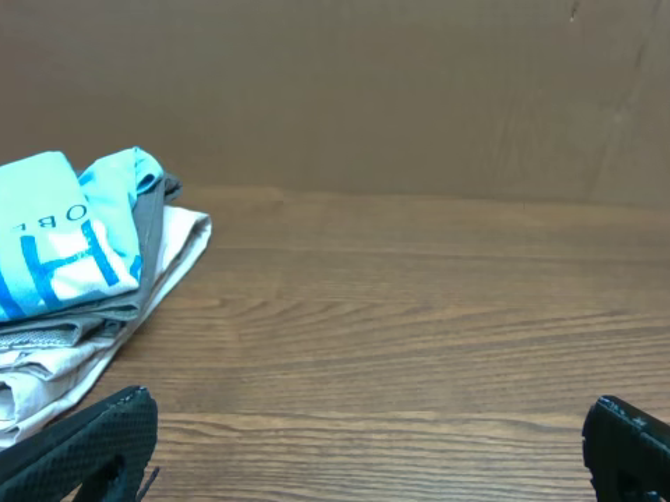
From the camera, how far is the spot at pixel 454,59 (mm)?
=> 519 mm
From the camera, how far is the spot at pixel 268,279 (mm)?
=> 430 mm
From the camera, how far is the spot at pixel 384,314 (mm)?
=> 389 mm
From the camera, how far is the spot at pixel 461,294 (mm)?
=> 416 mm
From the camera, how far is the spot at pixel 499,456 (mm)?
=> 270 mm
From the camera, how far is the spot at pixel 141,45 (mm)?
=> 522 mm
